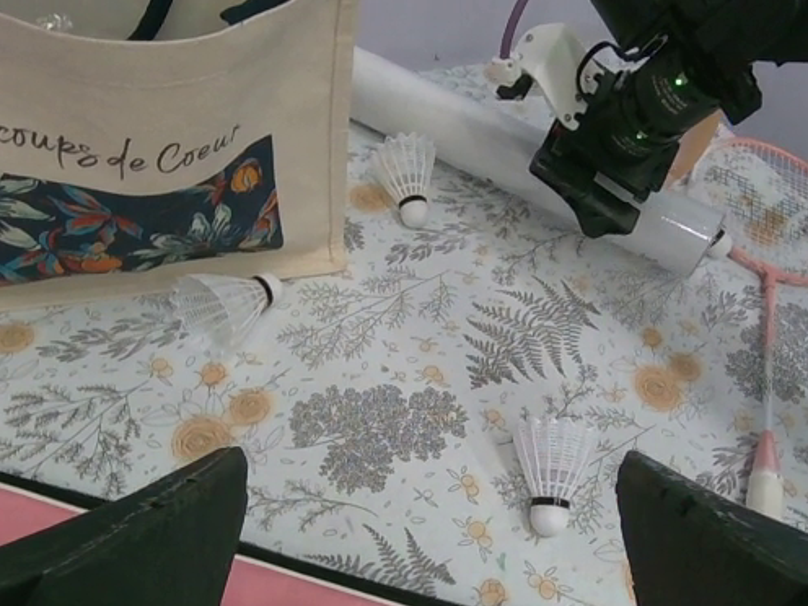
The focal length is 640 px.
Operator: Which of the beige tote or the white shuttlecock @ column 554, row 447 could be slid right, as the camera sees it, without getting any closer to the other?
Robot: the white shuttlecock
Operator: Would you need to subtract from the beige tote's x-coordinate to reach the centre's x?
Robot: no
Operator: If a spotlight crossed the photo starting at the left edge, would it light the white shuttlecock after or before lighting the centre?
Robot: after
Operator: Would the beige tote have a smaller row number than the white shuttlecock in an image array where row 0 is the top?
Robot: yes
